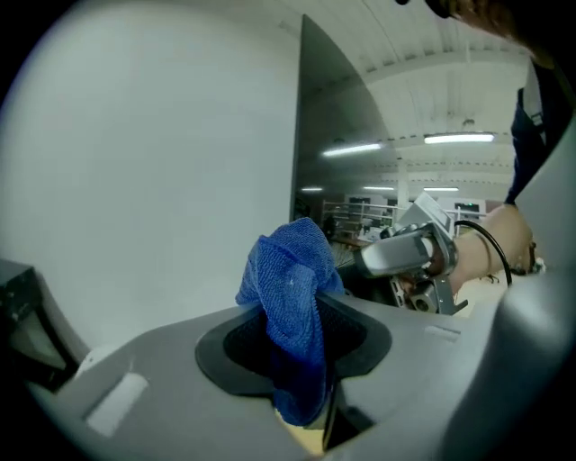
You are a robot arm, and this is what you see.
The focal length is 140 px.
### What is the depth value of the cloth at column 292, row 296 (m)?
About 0.066 metres.

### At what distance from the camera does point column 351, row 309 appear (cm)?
That's 5.6 centimetres.

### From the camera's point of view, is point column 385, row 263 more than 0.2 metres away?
No.

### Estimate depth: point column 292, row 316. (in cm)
I'd estimate 6.2 centimetres.

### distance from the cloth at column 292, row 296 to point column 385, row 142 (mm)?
It comes to 3514 millimetres.

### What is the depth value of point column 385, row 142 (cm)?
About 227.2 centimetres.

